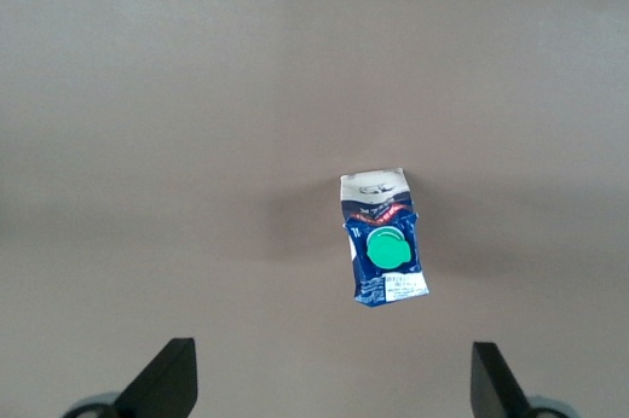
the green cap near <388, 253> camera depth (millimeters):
381
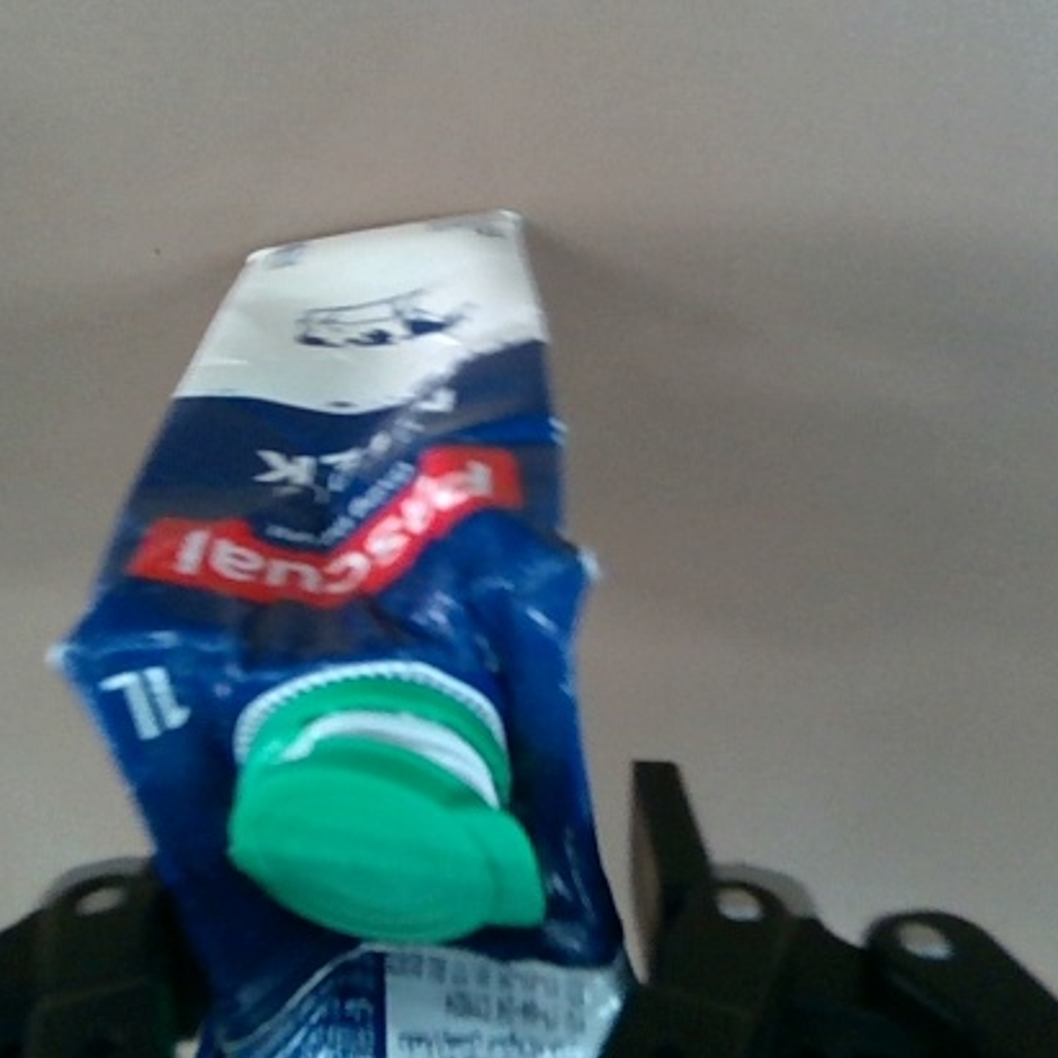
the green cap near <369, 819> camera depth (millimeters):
102
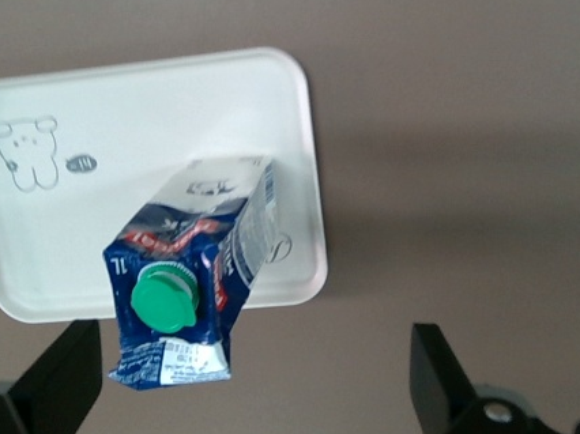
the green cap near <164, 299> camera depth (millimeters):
256
